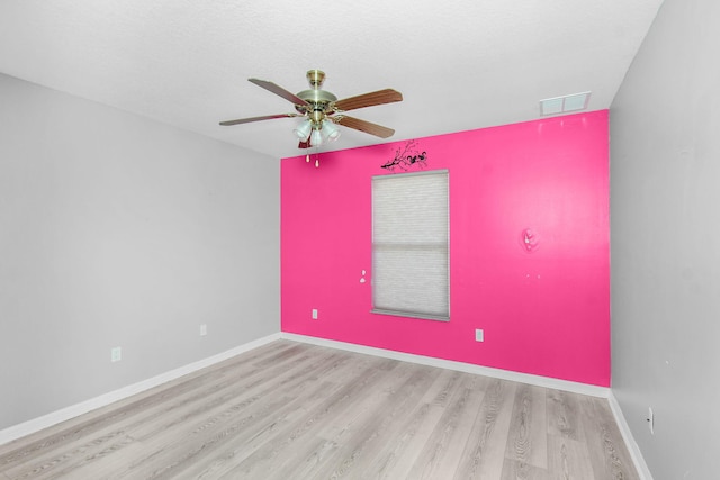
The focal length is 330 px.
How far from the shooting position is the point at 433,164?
3723 millimetres

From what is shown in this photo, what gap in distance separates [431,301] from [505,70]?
2.41m

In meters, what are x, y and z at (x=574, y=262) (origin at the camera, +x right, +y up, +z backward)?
(1.96, -0.21, -3.03)

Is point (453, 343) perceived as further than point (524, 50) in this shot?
Yes

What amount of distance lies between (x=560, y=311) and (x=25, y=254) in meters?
4.42

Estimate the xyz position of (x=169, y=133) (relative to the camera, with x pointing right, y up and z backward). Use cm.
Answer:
(-196, 110, -339)

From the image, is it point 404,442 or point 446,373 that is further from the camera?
point 446,373

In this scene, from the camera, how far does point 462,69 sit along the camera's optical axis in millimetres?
2248

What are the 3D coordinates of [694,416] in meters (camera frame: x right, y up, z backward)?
(1.32, -0.70, -1.30)

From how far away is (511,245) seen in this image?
3.30 metres

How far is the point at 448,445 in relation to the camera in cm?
228

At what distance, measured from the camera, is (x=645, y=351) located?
1932 millimetres

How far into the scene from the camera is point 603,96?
265 centimetres

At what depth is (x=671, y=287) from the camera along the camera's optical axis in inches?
60.9

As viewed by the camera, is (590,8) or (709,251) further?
(590,8)

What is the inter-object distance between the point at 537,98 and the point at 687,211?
5.55ft

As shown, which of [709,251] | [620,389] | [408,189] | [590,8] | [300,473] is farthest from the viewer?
[408,189]

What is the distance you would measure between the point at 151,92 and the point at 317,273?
270 centimetres

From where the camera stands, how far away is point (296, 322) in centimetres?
465

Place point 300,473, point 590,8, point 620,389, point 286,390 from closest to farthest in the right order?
1. point 590,8
2. point 300,473
3. point 620,389
4. point 286,390

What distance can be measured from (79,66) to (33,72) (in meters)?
0.39

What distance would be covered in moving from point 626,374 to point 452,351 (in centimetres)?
154

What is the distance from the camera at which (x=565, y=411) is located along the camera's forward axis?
2.70 meters
